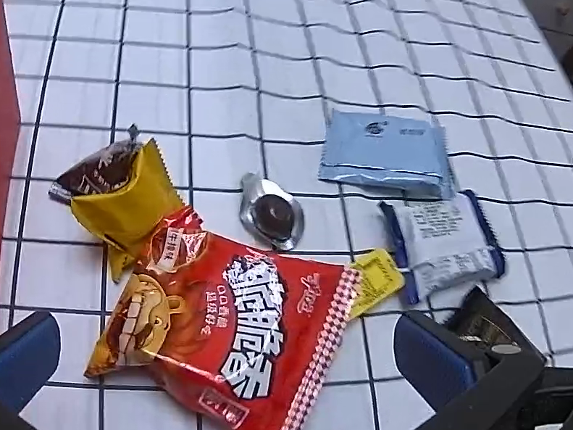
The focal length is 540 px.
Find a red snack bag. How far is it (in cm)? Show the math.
Position in the image: (235, 327)
Edges: (124, 289), (326, 371)
Apparent size = √((326 - 124)² + (371 - 289)²) = 218 px
Real size ≈ 10.1 cm
Depth = focal length × real size / apparent size = 540 × 10.1 / 218 = 25.0 cm
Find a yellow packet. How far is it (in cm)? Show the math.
Position in the image: (377, 265)
Edges: (354, 261), (380, 302)
Apparent size = √((380 - 354)² + (302 - 261)²) = 49 px
Real size ≈ 2.7 cm
Depth = focal length × real size / apparent size = 540 × 2.7 / 49 = 29.8 cm
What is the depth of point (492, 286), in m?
0.319
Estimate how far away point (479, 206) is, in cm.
33.3
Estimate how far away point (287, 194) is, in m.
0.320
